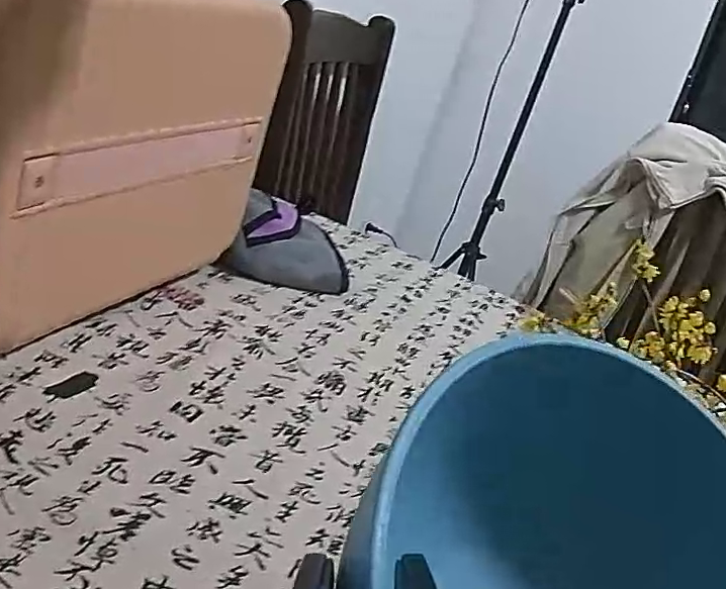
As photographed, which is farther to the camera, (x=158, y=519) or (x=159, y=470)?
(x=159, y=470)

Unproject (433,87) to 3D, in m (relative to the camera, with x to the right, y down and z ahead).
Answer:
(0.177, -0.532, 1.883)

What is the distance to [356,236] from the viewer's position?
2.896 feet

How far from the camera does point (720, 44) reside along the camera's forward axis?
1.91m

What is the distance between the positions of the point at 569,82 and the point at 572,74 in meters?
0.02

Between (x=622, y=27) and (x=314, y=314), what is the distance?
1.55 m

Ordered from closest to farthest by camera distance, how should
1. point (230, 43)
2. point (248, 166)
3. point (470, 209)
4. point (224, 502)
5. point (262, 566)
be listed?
point (262, 566) < point (224, 502) < point (230, 43) < point (248, 166) < point (470, 209)

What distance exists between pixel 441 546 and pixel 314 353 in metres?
0.40

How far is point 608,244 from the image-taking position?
4.545 feet

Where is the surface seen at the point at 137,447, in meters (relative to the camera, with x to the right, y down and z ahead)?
(-0.131, 0.086, 0.419)

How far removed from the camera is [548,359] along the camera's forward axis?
8.10 inches

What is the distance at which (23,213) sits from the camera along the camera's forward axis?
39.9 centimetres

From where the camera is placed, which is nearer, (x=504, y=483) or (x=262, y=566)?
(x=504, y=483)

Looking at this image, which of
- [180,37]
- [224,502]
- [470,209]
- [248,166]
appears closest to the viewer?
[224,502]

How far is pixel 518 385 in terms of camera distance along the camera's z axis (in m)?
0.21

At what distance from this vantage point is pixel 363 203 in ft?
5.82

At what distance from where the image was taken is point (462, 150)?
78.16 inches

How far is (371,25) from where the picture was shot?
127.7 centimetres

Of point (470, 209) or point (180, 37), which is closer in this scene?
point (180, 37)

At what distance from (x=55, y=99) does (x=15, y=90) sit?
24mm

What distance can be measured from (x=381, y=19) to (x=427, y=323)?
765 millimetres

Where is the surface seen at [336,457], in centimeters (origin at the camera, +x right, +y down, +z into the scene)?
(-1.7, 10.4, 47.7)

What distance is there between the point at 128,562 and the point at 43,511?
0.174 feet
